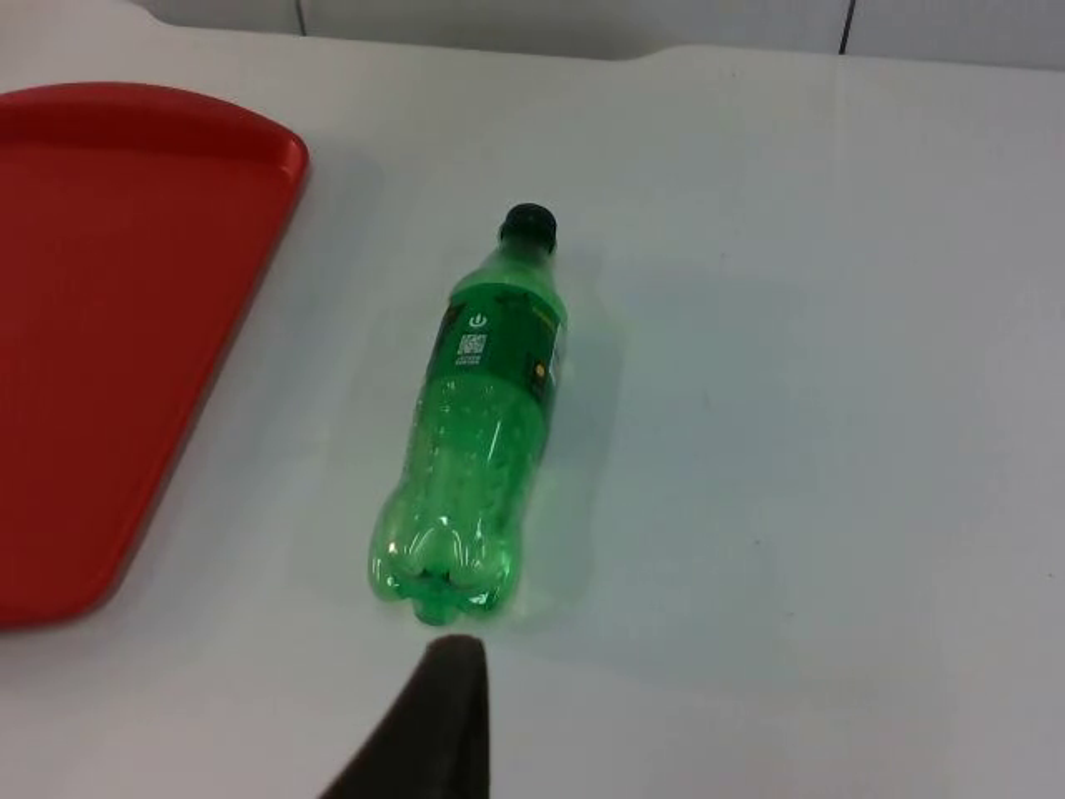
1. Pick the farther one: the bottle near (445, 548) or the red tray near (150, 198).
the red tray
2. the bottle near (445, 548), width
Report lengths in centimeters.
around 6.0 centimeters
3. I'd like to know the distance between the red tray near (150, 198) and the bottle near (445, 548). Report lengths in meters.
around 0.351 meters
